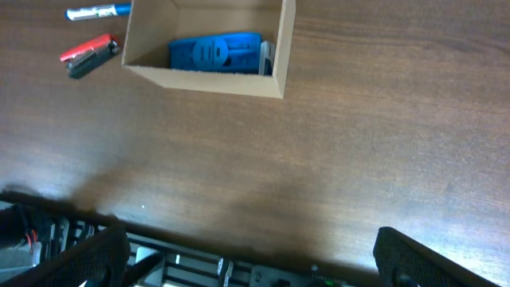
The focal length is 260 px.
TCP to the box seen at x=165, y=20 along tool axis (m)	0.361
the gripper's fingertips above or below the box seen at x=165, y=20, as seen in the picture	below
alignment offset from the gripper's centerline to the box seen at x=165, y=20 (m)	left: 0.136, up: 0.078
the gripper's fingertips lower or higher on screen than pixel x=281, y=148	lower
